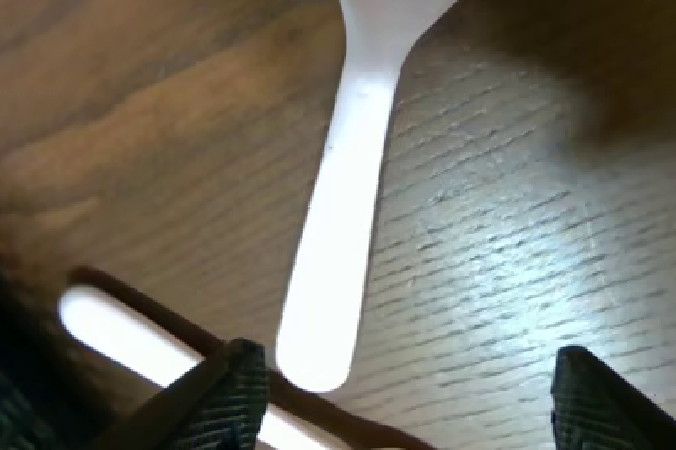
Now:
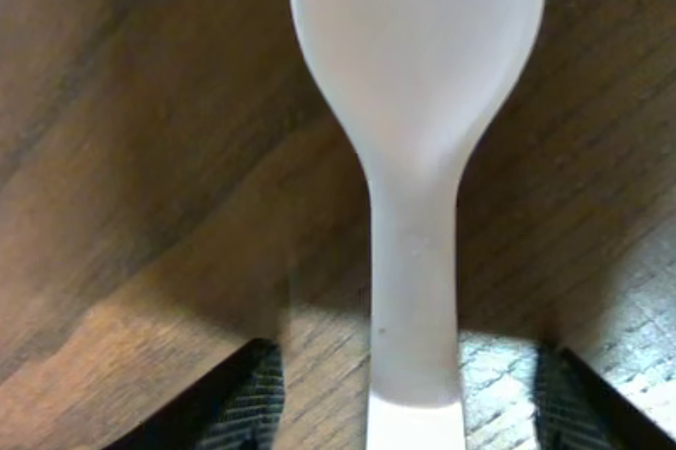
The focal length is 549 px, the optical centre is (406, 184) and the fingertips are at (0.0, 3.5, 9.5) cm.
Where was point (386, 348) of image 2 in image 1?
[332, 161]
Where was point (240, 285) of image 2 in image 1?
[242, 103]
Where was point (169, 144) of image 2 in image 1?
out of view
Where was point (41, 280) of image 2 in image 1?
[98, 67]
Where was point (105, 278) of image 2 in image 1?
[147, 75]
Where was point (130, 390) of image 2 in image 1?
[144, 163]
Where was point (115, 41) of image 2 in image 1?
out of view
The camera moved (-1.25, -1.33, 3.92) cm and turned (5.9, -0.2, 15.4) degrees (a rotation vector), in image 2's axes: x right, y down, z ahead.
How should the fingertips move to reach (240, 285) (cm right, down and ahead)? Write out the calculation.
In image 1: (242, 103)
Lens distortion: small
Without the rotation = (242, 103) rotated by (-5.9, 0.2, -15.4) degrees = (237, 205)
Disparity in y = 205 - 285 = -80 px
Pixels from centre = 205 - 184 = 21 px
Depth = (focal length * move down - pixels from centre * move ahead) / disparity = (549 * (-1.33) - 21 * 3.92) / (-80) = (-730.17 - 82.32) / (-80) = -812.49 / (-80) = 10.2 cm
Right of the camera = (x - centre x) * depth / focal length = (240 - 406) * 10.2 / 549 = -3.1 cm
Down from the camera = (y - centre y) * depth / focal length = (285 - 184) * 10.2 / 549 = 1.9 cm
Offset = (right, down, depth) - fingertips = (-3.1, 1.9, 10.2) - (0.0, 3.5, 9.5) = (-3.1, -1.6, 0.7) cm
Between the fingers? maybe
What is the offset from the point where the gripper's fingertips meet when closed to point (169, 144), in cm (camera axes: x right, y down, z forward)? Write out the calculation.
In image 1: out of view, so can't triangulate
Depth by eye ~ 9.2 cm
Right of the camera = (x - centre x) * depth / focal length = (169 - 406) * 9.2 / 549 = -4.0 cm
Down from the camera = (y - centre y) * depth / focal length = (144 - 184) * 9.2 / 549 = -0.7 cm
Offset = (right, down, depth) - fingertips = (-4.0, -0.7, 9.2) - (0.0, 3.5, 9.5) = (-4.0, -4.2, -0.3) cm
Between the fingers? no
